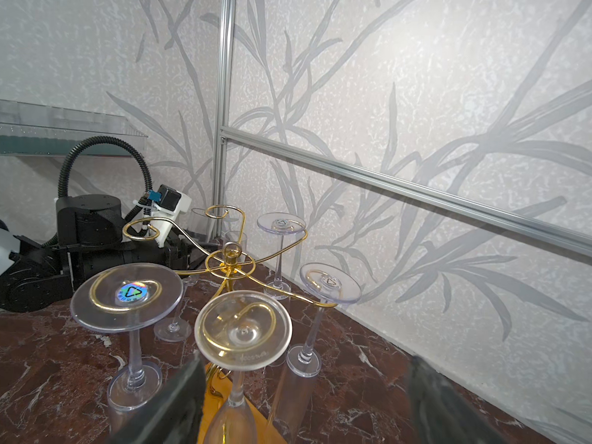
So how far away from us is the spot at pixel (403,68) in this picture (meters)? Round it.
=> 0.57
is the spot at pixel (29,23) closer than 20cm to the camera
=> No.
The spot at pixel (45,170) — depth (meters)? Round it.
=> 0.60
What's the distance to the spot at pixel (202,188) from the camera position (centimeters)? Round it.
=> 95
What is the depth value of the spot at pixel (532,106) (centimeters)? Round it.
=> 46
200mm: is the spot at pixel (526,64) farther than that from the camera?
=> Yes.
